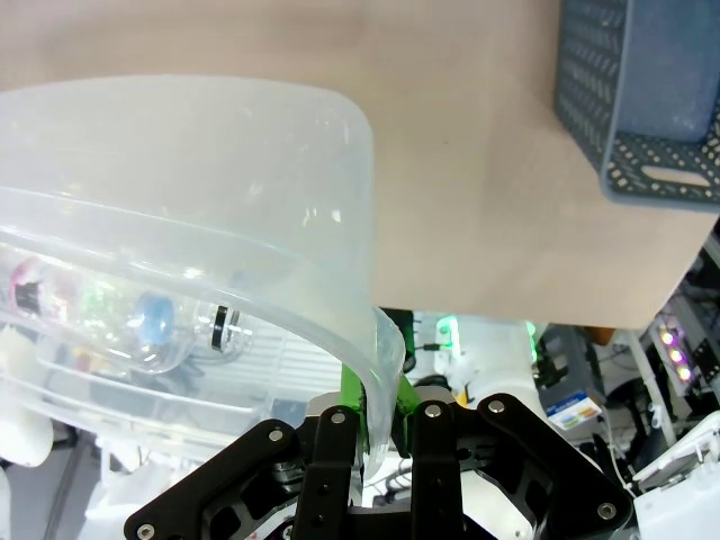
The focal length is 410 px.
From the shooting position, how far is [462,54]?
0.30 metres

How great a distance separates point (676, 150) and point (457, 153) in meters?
0.23

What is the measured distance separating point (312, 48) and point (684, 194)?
0.33m

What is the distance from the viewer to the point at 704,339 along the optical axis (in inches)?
43.44

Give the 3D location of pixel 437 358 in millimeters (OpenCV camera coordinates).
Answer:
(132, 137, 692)

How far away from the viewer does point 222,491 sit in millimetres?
83

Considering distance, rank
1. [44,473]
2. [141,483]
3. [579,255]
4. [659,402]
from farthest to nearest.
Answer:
[44,473]
[659,402]
[141,483]
[579,255]

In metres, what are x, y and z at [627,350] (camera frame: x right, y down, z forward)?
(1.481, 0.397, 1.913)

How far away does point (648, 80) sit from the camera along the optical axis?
0.935ft

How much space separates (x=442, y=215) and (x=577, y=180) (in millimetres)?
149

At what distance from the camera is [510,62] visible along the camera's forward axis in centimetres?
29.9

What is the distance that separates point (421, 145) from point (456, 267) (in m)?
0.15

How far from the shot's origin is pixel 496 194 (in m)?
0.39

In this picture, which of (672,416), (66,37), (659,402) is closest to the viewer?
(66,37)

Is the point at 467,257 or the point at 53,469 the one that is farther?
the point at 53,469

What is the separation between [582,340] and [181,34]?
183.9cm

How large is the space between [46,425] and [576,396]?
1.68 meters

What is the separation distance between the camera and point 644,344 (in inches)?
71.78

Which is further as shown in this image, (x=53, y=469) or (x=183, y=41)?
(x=53, y=469)

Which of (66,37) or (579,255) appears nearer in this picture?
(66,37)

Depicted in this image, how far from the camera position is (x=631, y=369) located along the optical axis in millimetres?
2061

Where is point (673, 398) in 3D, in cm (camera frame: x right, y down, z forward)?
(165.5, 63.4, 164.5)

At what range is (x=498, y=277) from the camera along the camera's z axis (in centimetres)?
46.3
